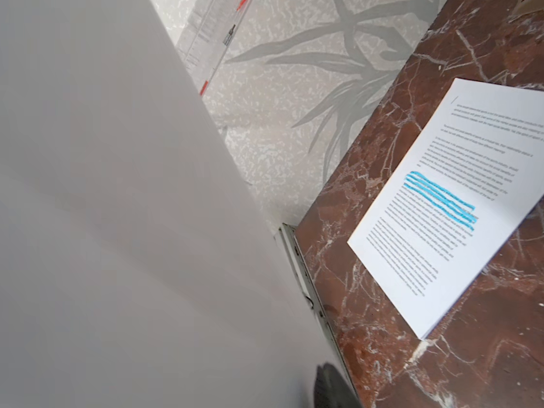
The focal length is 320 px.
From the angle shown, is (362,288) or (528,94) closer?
(528,94)

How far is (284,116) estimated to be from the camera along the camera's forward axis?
2.396 feet

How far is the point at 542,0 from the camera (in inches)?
16.96

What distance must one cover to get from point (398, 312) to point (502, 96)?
29.7 cm

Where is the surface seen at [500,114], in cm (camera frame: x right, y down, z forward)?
(28.9, -10.8, 43.9)

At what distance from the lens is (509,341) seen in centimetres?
34.3

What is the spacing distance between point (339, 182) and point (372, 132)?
0.12 meters

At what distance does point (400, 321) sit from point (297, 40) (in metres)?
0.52

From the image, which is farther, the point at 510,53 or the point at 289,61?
the point at 289,61

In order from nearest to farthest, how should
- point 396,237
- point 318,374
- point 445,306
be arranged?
point 318,374
point 445,306
point 396,237

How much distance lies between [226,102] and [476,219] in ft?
1.63

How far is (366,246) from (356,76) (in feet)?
1.19

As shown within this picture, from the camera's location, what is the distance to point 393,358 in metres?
0.44

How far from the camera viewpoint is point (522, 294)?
347 millimetres

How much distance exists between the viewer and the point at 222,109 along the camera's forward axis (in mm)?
700

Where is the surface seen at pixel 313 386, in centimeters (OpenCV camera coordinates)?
(1.1, 4.6, 9.1)

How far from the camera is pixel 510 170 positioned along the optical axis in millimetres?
401

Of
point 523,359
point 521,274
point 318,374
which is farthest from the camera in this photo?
point 521,274

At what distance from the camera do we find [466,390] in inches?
14.09

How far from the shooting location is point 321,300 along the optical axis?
609mm

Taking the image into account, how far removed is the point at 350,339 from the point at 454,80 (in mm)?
406

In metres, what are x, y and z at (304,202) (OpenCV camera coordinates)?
(0.077, -0.004, 0.841)

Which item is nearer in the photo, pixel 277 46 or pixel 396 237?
pixel 396 237
